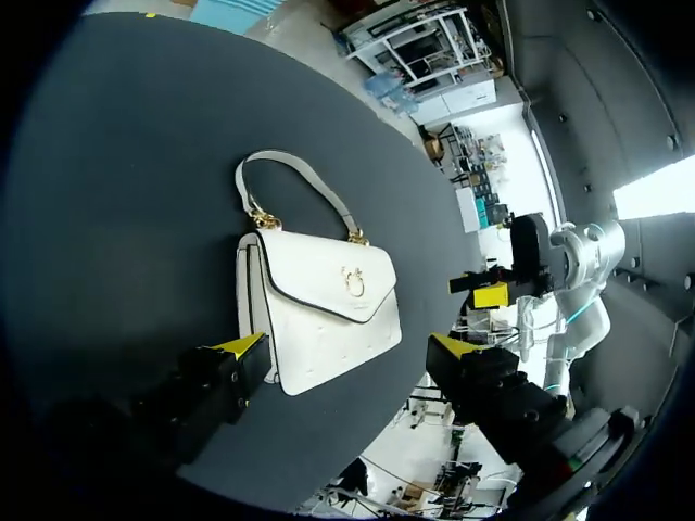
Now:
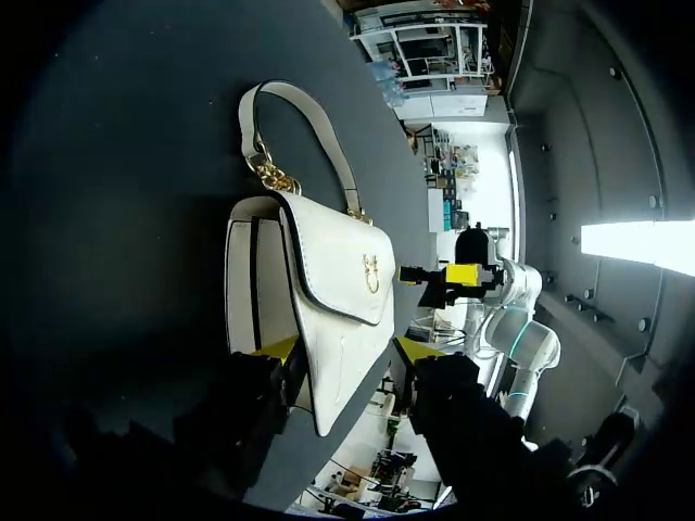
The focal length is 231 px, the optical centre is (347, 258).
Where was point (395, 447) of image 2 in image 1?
[460, 458]
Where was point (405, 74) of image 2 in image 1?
[410, 79]
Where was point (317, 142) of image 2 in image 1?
[310, 184]
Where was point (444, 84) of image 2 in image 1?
[450, 79]
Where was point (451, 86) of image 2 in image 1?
[456, 79]
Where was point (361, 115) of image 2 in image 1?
[353, 145]
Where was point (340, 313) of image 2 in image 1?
[322, 310]
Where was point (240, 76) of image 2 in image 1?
[232, 155]
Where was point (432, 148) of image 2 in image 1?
[458, 146]
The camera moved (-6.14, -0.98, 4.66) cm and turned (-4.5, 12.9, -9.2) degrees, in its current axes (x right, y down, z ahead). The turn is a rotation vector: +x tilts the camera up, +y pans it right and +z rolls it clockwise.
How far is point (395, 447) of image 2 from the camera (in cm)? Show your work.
In image 1: (460, 458)
Lens distortion: too large to triangulate
Estimated depth ≈ 434.4 cm
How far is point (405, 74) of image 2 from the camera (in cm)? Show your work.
In image 1: (410, 79)
Lens distortion: too large to triangulate
Estimated depth ≈ 291.7 cm
